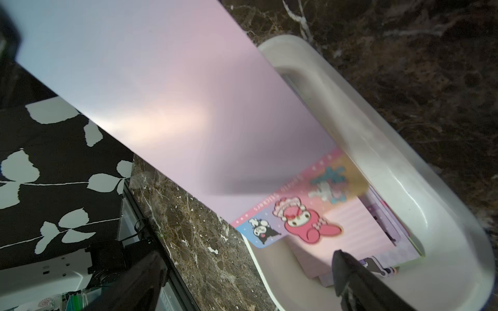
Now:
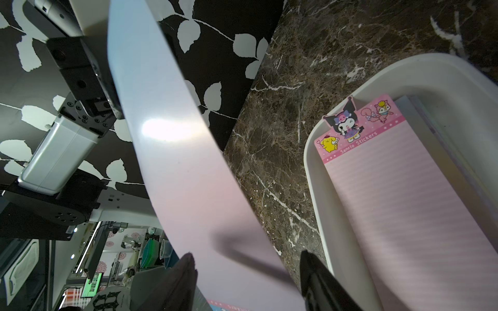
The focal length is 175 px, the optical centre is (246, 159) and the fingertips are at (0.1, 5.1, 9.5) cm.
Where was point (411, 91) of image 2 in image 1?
[282, 70]
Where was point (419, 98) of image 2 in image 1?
[288, 76]
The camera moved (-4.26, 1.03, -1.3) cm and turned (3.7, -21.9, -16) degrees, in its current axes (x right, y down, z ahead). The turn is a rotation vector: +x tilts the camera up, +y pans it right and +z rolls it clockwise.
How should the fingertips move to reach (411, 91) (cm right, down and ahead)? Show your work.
In image 1: (282, 70)
Lens distortion: small, but non-square pixels can throw off triangulation
Depth ≈ 19.8 cm
Right of the camera ≈ 18.8 cm
Down from the camera ≈ -7.3 cm
Offset = (right, down, depth) - fingertips = (18.8, -7.3, 19.8) - (0.1, 5.1, 9.5) = (18.7, -12.4, 10.3) cm
Would the fingertips close on that exact spot? no
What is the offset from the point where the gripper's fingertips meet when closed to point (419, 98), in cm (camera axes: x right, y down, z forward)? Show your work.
In image 1: (288, 76)
Lens distortion: small, but non-square pixels can throw off triangulation
Depth ≈ 20.2 cm
Right of the camera ≈ 20.1 cm
Down from the camera ≈ -6.7 cm
Offset = (right, down, depth) - fingertips = (20.1, -6.7, 20.2) - (0.1, 5.1, 9.5) = (20.0, -11.8, 10.7) cm
Would the fingertips close on that exact spot? no
